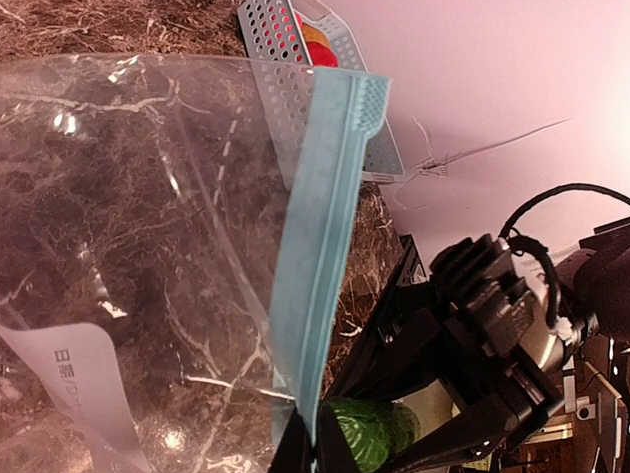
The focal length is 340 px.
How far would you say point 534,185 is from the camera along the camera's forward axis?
22.46 inches

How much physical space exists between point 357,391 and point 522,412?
0.09 metres

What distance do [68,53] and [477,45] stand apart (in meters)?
0.63

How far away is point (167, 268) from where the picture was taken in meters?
0.23

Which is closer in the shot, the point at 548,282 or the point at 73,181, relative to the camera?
the point at 548,282

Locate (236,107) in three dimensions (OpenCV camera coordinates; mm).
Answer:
(-83, -137, 341)

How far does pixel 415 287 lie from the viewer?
20.61 inches

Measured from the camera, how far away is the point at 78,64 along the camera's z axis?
0.19 m

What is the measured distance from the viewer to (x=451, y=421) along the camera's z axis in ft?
0.46

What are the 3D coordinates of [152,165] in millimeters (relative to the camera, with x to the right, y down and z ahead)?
(-124, -55, 239)

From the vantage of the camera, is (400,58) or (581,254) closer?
(581,254)

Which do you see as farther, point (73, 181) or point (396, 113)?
point (396, 113)

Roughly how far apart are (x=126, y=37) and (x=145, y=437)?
0.32 m

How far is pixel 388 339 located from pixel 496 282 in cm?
41.1

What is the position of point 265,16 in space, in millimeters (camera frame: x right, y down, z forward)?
(-59, -268, 356)

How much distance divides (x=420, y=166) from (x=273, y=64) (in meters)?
0.40

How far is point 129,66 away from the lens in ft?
0.77

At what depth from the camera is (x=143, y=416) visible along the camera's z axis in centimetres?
18.0

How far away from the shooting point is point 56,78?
0.18 m

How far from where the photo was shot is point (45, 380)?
5.40 inches

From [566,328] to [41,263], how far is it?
0.879 feet

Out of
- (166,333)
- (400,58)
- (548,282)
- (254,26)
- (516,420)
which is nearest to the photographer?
(548,282)

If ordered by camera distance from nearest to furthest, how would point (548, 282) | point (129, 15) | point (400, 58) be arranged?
point (548, 282), point (129, 15), point (400, 58)
